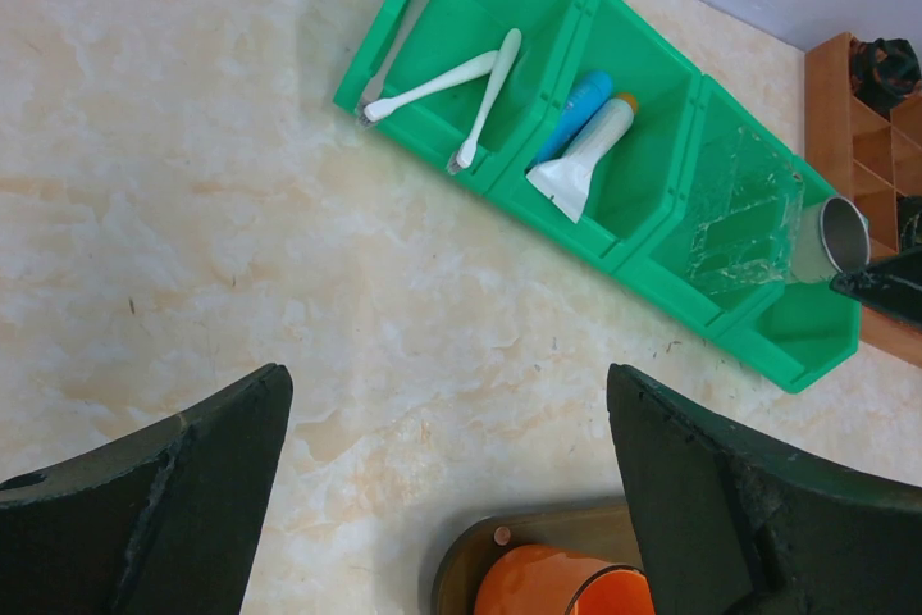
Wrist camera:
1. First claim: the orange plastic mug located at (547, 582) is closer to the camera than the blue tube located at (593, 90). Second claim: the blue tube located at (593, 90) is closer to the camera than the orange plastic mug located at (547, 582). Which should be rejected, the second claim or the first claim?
The second claim
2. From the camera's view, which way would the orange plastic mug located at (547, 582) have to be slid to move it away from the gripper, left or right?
Right
